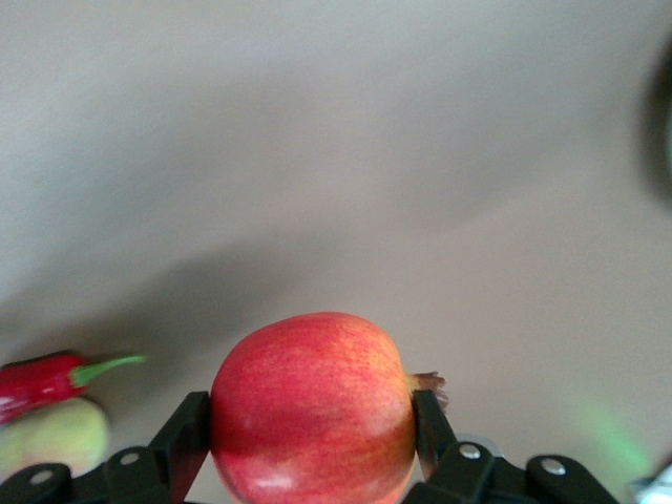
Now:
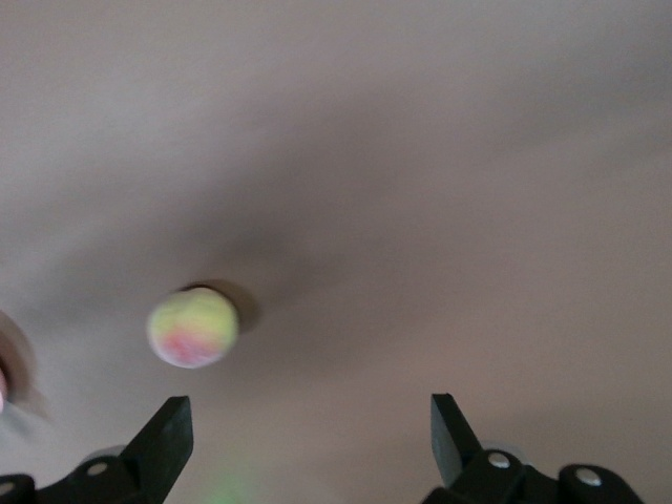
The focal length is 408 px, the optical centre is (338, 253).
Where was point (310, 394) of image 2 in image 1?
[208, 481]
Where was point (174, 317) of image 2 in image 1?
[31, 449]
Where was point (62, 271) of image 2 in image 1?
out of view
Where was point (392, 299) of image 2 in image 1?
hidden
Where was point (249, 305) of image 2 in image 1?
[127, 408]
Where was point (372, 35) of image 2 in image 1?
[223, 144]
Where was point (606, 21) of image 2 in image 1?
[440, 131]
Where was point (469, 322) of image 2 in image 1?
hidden
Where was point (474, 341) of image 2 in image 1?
hidden
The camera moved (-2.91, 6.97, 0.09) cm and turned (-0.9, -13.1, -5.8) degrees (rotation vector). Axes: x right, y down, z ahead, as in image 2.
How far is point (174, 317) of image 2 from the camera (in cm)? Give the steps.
Same point in image 1: (31, 449)
Lens distortion: small
With the camera's turn undone = (31, 449) rotated by (0.9, 13.1, 5.8) degrees = (144, 393)
Shift in y = 393 - 317 = 76 px
Pixels from centre = 393 - 253 = 140 px
Depth = (focal length * move down - pixels from centre * move ahead) / shift = (408 * 6.97 - 140 * 0.09) / 76 = (2843.76 - 12.6) / 76 = 2831.16 / 76 = 37.3 cm
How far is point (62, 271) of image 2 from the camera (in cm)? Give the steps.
Same point in image 1: out of view, so can't triangulate
Depth by eye: about 42.7 cm
